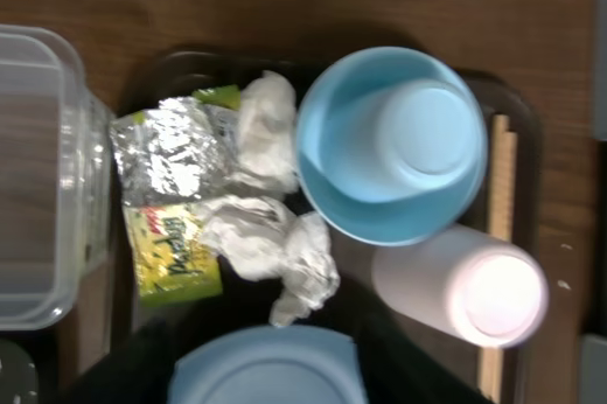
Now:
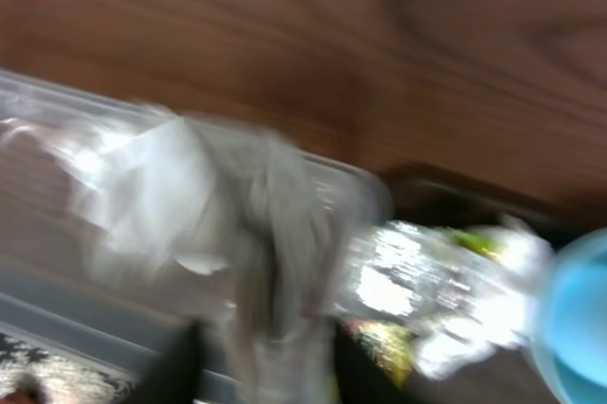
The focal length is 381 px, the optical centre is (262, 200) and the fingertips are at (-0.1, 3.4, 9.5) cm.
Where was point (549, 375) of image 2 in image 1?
[319, 199]
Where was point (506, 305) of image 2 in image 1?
[273, 150]
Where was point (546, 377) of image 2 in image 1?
[316, 202]
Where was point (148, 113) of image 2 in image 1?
out of view
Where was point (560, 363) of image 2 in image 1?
[331, 187]
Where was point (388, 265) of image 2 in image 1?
[173, 148]
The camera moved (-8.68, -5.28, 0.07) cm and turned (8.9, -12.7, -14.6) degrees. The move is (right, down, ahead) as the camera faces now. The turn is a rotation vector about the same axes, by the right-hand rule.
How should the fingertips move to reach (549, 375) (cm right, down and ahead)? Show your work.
Same point in image 1: (319, 199)
Lens distortion: small
Without the rotation = (319, 199) rotated by (-8.9, 12.7, 14.6) degrees = (401, 287)
Parallax in x = 401 - 549 = -148 px
Pixels from centre = 401 - 262 = 139 px
Depth = (focal length * move right - pixels from centre * move ahead) / parallax = (381 * (-8.68) - 139 * 0.07) / (-148) = (-3307.08 - 9.73) / (-148) = -3316.81 / (-148) = 22.4 cm
Right of the camera ~ 17.2 cm
Down from the camera ~ 10.4 cm
Offset = (right, down, depth) - fingertips = (17.2, 10.4, 22.4) - (-0.1, 3.4, 9.5) = (17.3, 7.0, 12.9) cm
Between the fingers? no
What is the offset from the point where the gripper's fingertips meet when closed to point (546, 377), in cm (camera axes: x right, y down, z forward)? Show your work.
Same point in image 1: (316, 202)
Lens distortion: small
Without the rotation = (316, 202) rotated by (-8.9, 12.7, 14.6) degrees = (397, 289)
Parallax in x = 397 - 546 = -149 px
Pixels from centre = 397 - 262 = 135 px
Depth = (focal length * move right - pixels from centre * move ahead) / parallax = (381 * (-8.68) - 135 * 0.07) / (-149) = (-3307.08 - 9.45) / (-149) = -3316.53 / (-149) = 22.3 cm
Right of the camera ~ 16.9 cm
Down from the camera ~ 10.5 cm
Offset = (right, down, depth) - fingertips = (16.9, 10.5, 22.3) - (-0.1, 3.4, 9.5) = (17.0, 7.1, 12.8) cm
Between the fingers? no
